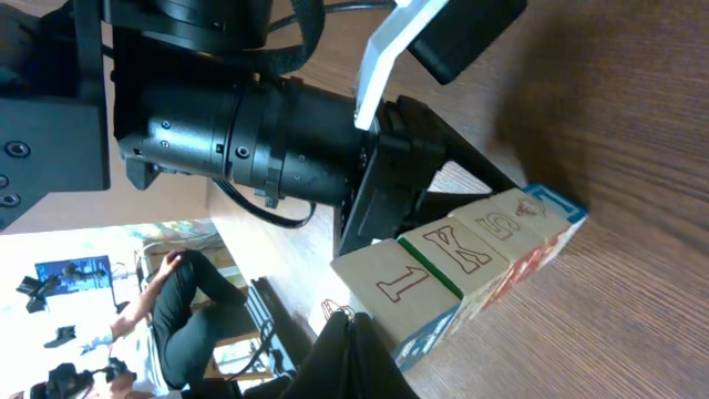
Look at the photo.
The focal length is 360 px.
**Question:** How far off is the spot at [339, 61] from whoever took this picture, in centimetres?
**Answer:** 35.2

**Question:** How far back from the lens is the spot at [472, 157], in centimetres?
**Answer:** 18.1

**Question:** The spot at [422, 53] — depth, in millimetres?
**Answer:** 137

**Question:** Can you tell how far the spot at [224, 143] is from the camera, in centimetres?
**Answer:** 15.2

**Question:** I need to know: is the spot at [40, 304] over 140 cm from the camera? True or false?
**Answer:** True

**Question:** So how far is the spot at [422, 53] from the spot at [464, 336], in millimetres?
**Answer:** 200

